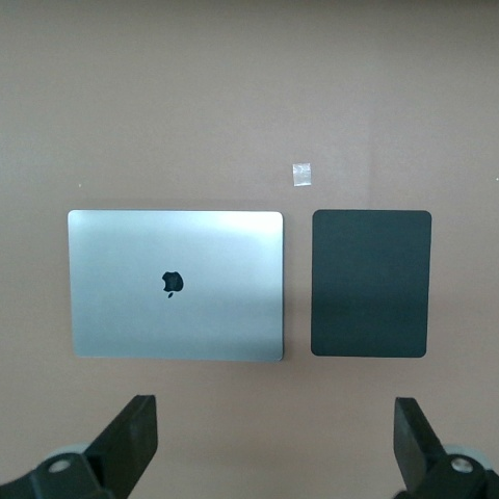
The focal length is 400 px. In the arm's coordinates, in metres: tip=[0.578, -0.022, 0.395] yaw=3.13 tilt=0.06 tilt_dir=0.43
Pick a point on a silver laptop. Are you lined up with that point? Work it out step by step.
Silver laptop: pixel (169, 285)
Going straight down, the gripper lands at: (309, 265)
Gap right in the image ≈ -0.197 m
Gap up in the image ≈ -0.023 m
Image right, in the arm's axes = (cos(yaw), sin(yaw)) = (cos(3.13), sin(3.13)) = (-1.000, 0.012)
Image up, in the arm's axes = (-sin(yaw), cos(yaw)) = (-0.012, -1.000)
Move = gap right × image right + gap up × image up = -0.197 × (-1.000, 0.012) + (-0.023) × (-0.012, -1.000) = (0.197, 0.021) m
Goal = tip + move = (0.578, -0.022) + (0.197, 0.021) = (0.775, -0.001) m
Distance to move = √(0.197² + 0.021²) = 0.198 m
Lined up (within 0.02 m)? 0.198 ≥ 0.02, so no
